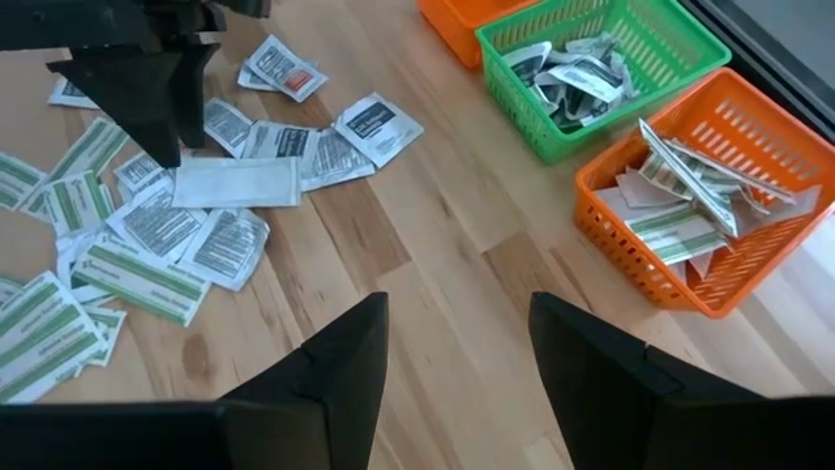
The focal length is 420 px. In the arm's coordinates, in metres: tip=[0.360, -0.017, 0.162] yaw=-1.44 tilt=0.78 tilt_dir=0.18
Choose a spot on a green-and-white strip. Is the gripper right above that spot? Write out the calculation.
Green-and-white strip: at (118, 266)
Going straight down, the gripper lands at: (452, 374)
Gap right in the image: about -0.227 m
Gap up in the image: about 0.067 m
Image right, in the arm's axes = (cos(yaw), sin(yaw)) = (cos(-1.44), sin(-1.44)) = (0.130, -0.991)
Image up, in the arm's axes = (-sin(yaw), cos(yaw)) = (0.991, 0.130)
Move = gap right * image right + gap up * image up = -0.227 * (0.130, -0.991) + 0.067 * (0.991, 0.130) = (0.037, 0.234) m
Goal = tip + move = (0.360, -0.017) + (0.037, 0.234) = (0.397, 0.217) m
Length of the move = sqrt(0.037^2 + 0.234^2) = 0.237 m
Lined up (within 0.02 m)? 0.237 >= 0.02, so no
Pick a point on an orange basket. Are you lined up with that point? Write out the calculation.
Orange basket: at (723, 118)
Going straight down, the gripper lands at: (452, 374)
Gap right in the image: about 0.200 m
Gap up in the image: about 0.174 m
Image right, in the arm's axes = (cos(yaw), sin(yaw)) = (cos(-1.44), sin(-1.44)) = (0.130, -0.991)
Image up, in the arm's axes = (-sin(yaw), cos(yaw)) = (0.991, 0.130)
Move = gap right * image right + gap up * image up = 0.200 * (0.130, -0.991) + 0.174 * (0.991, 0.130) = (0.198, -0.176) m
Goal = tip + move = (0.360, -0.017) + (0.198, -0.176) = (0.558, -0.193) m
Length of the move = sqrt(0.198^2 + (-0.176)^2) = 0.265 m
Lined up (within 0.02 m)? 0.265 >= 0.02, so no
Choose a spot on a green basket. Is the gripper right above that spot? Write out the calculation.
Green basket: at (673, 52)
Going straight down, the gripper lands at: (452, 374)
Gap right in the image: about 0.177 m
Gap up in the image: about 0.236 m
Image right, in the arm's axes = (cos(yaw), sin(yaw)) = (cos(-1.44), sin(-1.44)) = (0.130, -0.991)
Image up, in the arm's axes = (-sin(yaw), cos(yaw)) = (0.991, 0.130)
Move = gap right * image right + gap up * image up = 0.177 * (0.130, -0.991) + 0.236 * (0.991, 0.130) = (0.257, -0.145) m
Goal = tip + move = (0.360, -0.017) + (0.257, -0.145) = (0.617, -0.162) m
Length of the move = sqrt(0.257^2 + (-0.145)^2) = 0.295 m
Lined up (within 0.02 m)? 0.295 >= 0.02, so no
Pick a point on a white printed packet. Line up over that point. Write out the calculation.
White printed packet: at (379, 128)
Going straight down, the gripper lands at: (452, 374)
Gap right in the image: about -0.054 m
Gap up in the image: about 0.184 m
Image right, in the arm's axes = (cos(yaw), sin(yaw)) = (cos(-1.44), sin(-1.44)) = (0.130, -0.991)
Image up, in the arm's axes = (-sin(yaw), cos(yaw)) = (0.991, 0.130)
Move = gap right * image right + gap up * image up = -0.054 * (0.130, -0.991) + 0.184 * (0.991, 0.130) = (0.175, 0.077) m
Goal = tip + move = (0.360, -0.017) + (0.175, 0.077) = (0.535, 0.060) m
Length of the move = sqrt(0.175^2 + 0.077^2) = 0.191 m
Already lined up (within 0.02 m)? 0.191 >= 0.02, so no
